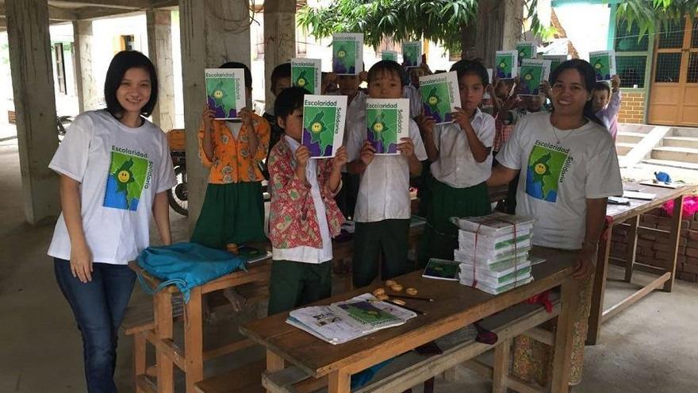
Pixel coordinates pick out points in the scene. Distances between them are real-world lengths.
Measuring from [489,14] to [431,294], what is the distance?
12.7 ft

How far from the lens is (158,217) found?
2668mm

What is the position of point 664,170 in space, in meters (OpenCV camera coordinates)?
(4.90, -0.41, 8.94)

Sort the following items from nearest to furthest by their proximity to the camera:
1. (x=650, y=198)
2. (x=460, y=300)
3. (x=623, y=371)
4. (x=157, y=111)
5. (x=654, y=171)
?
1. (x=460, y=300)
2. (x=623, y=371)
3. (x=650, y=198)
4. (x=654, y=171)
5. (x=157, y=111)

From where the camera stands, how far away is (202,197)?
12.8ft

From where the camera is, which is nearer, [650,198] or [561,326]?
[561,326]

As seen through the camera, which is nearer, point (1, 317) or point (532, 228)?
point (532, 228)

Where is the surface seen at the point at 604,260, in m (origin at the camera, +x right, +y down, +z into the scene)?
(1.63, 0.41, 3.66)

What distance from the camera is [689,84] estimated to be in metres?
10.7

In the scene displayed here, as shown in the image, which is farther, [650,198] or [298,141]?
[650,198]

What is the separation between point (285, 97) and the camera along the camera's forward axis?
7.73 ft

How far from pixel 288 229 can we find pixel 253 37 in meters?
14.7

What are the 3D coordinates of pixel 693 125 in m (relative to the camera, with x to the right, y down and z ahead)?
(6.44, -1.32, 10.73)

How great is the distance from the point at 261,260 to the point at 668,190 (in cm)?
347

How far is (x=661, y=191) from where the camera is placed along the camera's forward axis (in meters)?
4.51

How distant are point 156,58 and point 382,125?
993 centimetres

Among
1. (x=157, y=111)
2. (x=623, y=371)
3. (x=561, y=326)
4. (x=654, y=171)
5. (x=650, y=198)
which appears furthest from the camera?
(x=157, y=111)

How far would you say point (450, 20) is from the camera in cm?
609

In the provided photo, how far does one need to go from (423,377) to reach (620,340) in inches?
86.9

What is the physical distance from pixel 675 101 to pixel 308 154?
10.8 metres

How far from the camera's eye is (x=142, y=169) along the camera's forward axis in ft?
7.88

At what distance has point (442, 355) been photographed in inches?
91.1

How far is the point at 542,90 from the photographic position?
423 cm
